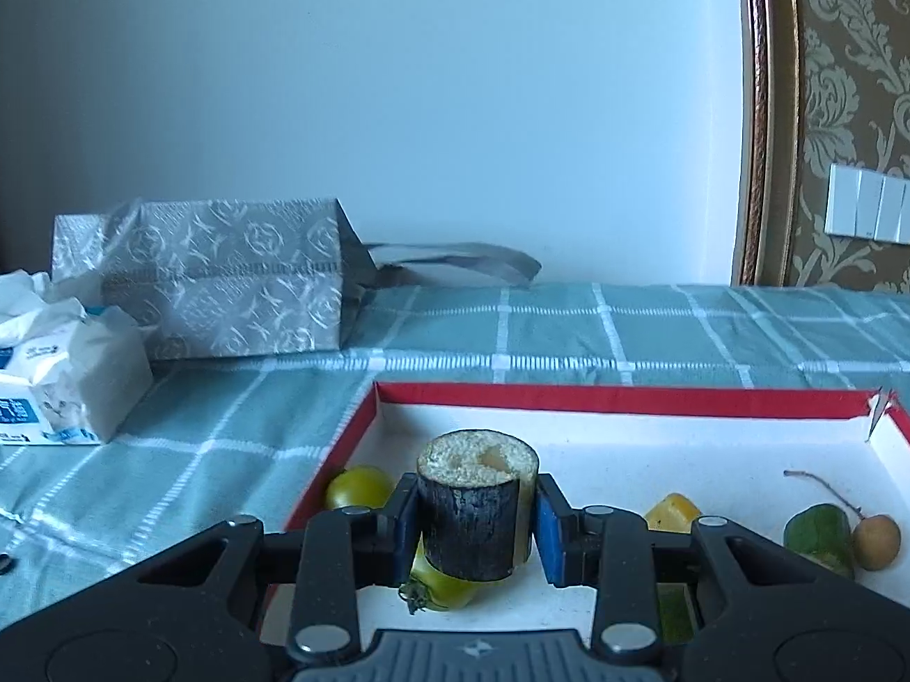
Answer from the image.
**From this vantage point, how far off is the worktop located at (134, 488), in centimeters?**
about 25.3 cm

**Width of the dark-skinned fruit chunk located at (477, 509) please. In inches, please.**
about 1.1 in

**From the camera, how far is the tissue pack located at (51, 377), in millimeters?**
about 257 mm

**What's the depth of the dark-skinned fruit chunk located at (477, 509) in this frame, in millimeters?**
about 123 mm

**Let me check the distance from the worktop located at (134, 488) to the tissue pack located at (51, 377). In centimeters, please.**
about 10.1 cm

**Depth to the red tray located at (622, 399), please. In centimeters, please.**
about 27.7 cm

